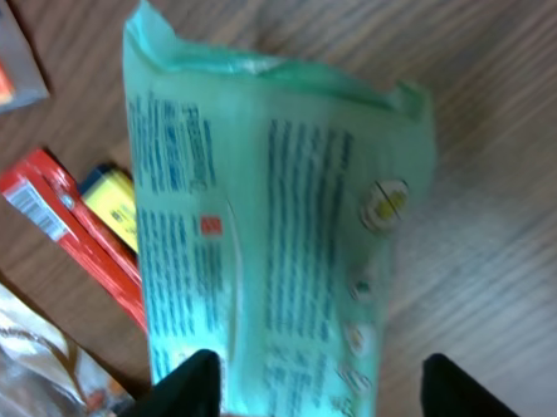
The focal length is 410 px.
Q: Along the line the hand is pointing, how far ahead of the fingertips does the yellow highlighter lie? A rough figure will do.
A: 12 centimeters.
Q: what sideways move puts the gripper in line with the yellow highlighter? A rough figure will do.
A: Left 11 centimeters.
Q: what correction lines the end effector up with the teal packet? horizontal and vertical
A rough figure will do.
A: Left 1 centimeter and up 5 centimeters.
